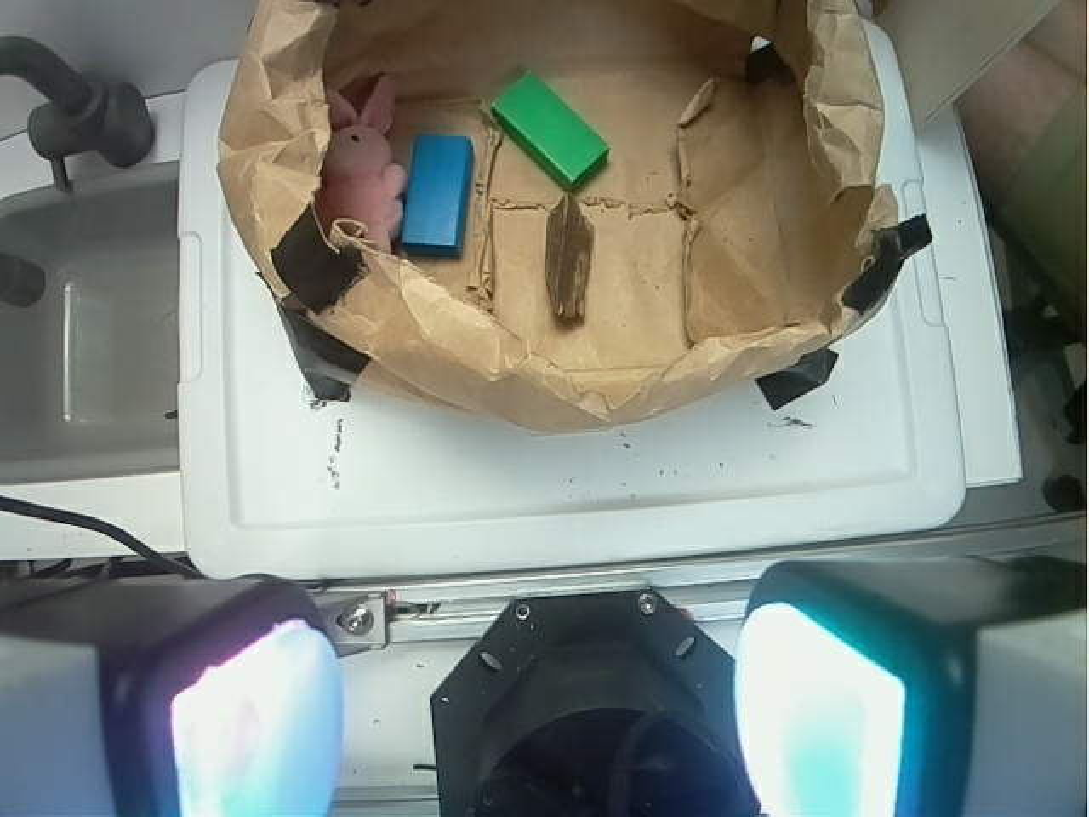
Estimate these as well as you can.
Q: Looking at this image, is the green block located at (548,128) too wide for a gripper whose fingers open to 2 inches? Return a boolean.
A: False
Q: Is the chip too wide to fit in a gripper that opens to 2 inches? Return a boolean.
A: False
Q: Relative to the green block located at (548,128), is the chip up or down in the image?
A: Down.
